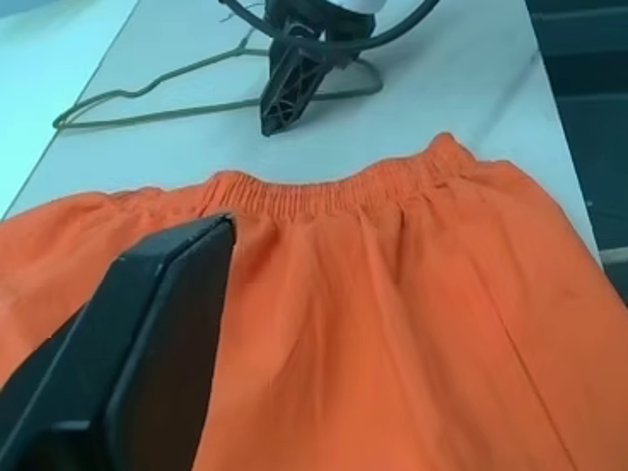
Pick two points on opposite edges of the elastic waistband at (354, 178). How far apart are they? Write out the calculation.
True size: about 15.1 cm
Edges: (205, 205), (474, 158)
Apparent size = sqrt((474 - 205)^2 + (205 - 158)^2) = 273 px
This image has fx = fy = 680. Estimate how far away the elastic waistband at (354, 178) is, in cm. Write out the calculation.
Distance from the camera = focal length * true size / apparent size = 680 * 15.1 / 273 = 37.6 cm
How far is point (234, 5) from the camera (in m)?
0.436
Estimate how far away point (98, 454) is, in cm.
6.1
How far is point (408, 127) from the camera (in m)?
0.398
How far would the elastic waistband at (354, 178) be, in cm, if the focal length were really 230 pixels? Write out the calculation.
Distance from the camera = focal length * true size / apparent size = 230 * 15.1 / 273 = 12.7 cm
